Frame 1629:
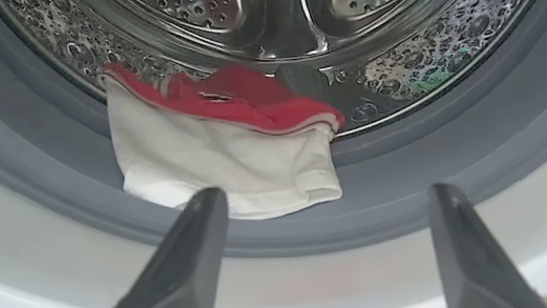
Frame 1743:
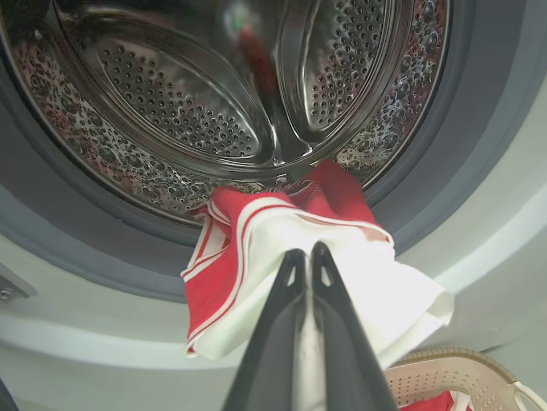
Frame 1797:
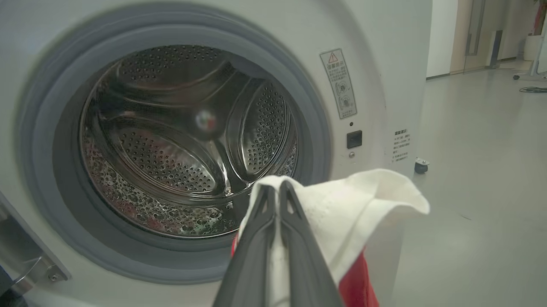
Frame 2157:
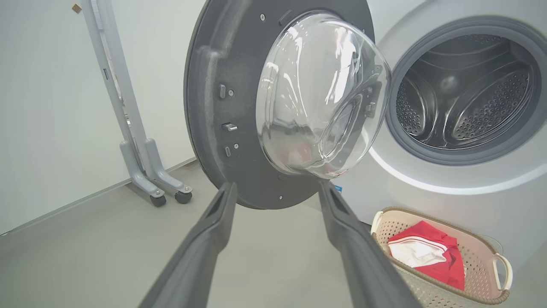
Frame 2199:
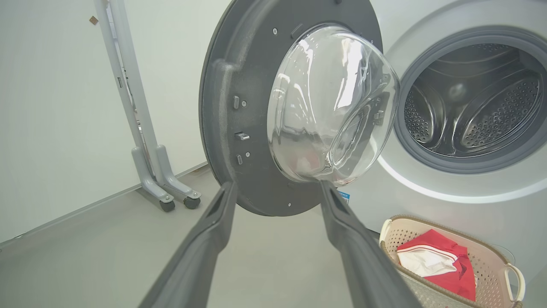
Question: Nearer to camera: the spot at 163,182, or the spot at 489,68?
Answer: the spot at 489,68

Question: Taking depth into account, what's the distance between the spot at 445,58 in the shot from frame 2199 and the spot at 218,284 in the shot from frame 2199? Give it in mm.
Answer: 713 millimeters

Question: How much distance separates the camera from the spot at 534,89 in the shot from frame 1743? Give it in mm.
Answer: 142 millimeters

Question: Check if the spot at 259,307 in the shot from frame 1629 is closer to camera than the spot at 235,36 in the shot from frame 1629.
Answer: yes

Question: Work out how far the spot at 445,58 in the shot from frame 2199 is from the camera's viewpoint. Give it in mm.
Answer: 445 millimeters

